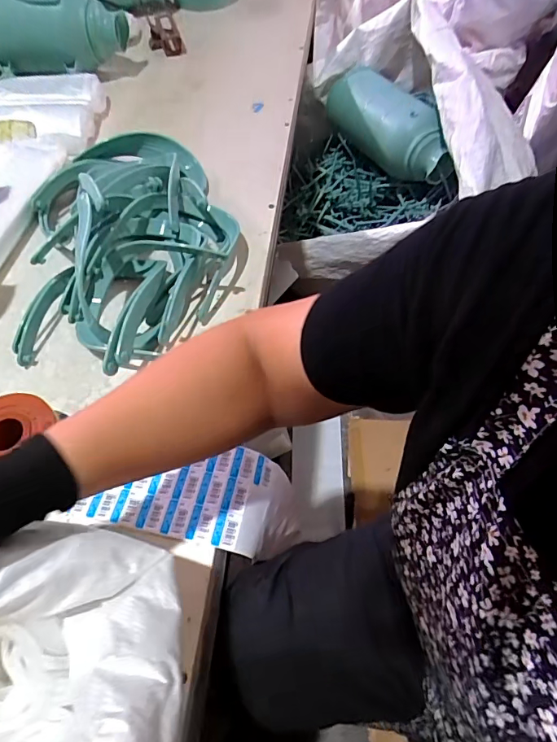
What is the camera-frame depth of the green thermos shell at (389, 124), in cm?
105.0
